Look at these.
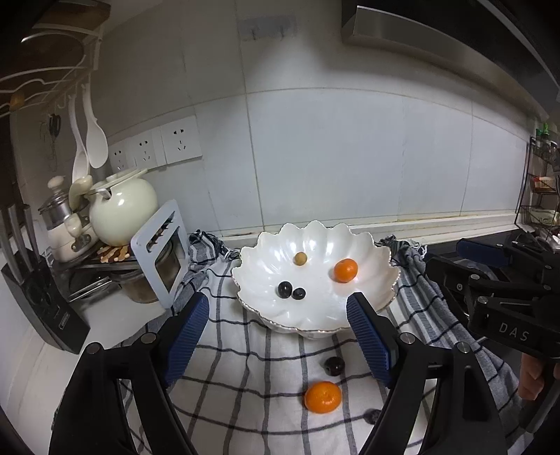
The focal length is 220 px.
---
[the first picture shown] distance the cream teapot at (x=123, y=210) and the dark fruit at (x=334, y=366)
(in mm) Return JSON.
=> {"answer_mm": 421}
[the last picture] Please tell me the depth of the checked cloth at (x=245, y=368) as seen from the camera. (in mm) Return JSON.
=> {"answer_mm": 269}
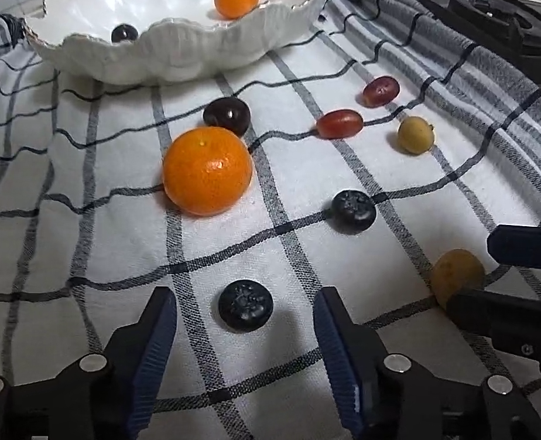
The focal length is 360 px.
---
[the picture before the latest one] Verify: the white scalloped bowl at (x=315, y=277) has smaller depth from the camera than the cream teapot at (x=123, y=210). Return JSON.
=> {"answer": false}
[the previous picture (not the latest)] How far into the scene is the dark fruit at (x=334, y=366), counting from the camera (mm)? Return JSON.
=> {"answer_mm": 241}
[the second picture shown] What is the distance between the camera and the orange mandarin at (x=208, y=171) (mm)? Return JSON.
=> {"answer_mm": 163}
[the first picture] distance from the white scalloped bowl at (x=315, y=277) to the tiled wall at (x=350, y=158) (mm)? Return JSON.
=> {"answer_mm": 260}
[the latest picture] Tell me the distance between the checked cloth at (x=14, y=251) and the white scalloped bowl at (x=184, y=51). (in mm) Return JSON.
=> {"answer_mm": 159}
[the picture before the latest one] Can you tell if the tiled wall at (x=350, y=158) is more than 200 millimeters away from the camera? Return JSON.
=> {"answer": true}
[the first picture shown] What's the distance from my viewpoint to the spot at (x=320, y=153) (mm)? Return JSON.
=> {"answer_mm": 415}
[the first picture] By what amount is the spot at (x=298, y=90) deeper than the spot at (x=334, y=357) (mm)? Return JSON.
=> {"answer_mm": 93}
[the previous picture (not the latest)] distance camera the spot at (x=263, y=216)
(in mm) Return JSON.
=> {"answer_mm": 490}
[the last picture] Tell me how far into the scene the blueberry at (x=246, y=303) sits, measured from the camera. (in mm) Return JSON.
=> {"answer_mm": 143}
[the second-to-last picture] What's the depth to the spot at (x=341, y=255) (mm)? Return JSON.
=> {"answer_mm": 447}
